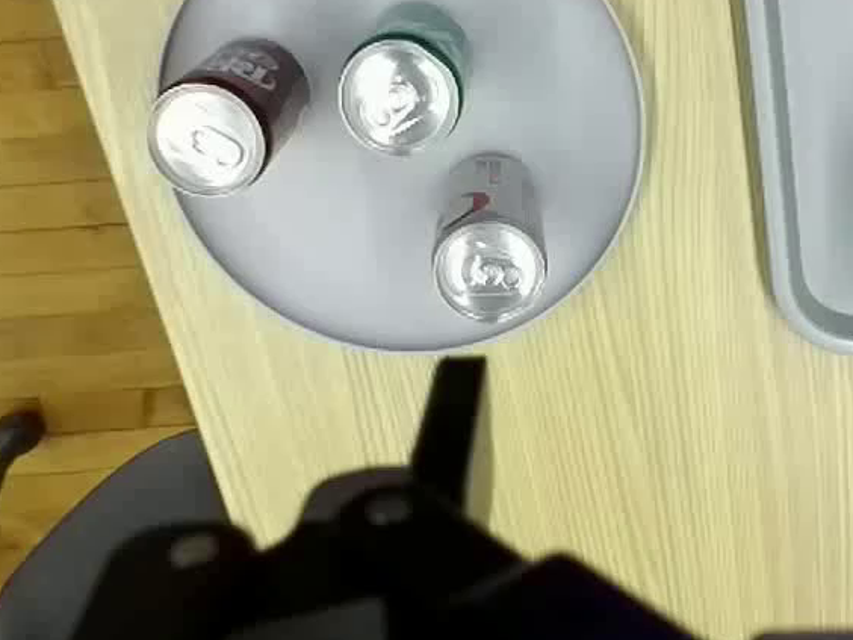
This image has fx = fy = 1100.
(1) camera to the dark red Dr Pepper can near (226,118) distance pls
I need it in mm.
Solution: 500mm
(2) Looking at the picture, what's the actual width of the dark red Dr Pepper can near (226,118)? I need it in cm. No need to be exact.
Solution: 5cm
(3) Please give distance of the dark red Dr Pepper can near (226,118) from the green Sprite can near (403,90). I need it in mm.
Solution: 82mm
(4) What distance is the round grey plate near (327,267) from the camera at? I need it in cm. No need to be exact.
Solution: 64cm
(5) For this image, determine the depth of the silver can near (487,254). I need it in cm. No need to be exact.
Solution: 53cm
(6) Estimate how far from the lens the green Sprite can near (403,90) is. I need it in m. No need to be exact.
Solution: 0.50m
